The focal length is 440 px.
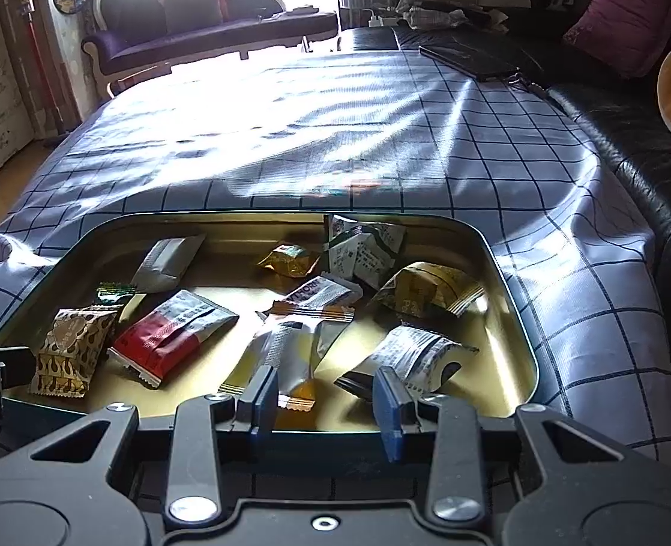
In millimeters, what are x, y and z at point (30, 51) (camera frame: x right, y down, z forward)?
(-1897, -1382, 2066)

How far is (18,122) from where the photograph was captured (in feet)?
7.477

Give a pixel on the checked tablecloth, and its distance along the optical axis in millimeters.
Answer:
(323, 134), 451 millimeters

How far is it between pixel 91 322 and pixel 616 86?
1670 mm

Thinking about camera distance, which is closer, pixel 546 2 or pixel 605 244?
pixel 605 244

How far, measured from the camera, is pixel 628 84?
1291 millimetres

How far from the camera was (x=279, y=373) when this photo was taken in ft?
0.726

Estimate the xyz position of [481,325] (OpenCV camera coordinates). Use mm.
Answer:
(89, 32, 264)

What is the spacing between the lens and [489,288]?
0.905 ft

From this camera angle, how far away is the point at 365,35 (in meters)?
1.975

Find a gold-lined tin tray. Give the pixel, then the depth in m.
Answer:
[511,316], 0.225 m

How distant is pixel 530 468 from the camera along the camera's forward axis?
0.069 metres

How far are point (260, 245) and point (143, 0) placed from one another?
3067mm

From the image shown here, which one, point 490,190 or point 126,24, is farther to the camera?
point 126,24

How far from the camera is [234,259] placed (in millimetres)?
338

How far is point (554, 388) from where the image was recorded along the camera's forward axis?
180 millimetres

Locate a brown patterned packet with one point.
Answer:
(71, 343)

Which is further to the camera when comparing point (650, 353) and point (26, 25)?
point (26, 25)

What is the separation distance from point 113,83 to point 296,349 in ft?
10.195

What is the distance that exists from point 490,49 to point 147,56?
2.060 meters

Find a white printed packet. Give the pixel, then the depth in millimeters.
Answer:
(407, 358), 208 millimeters
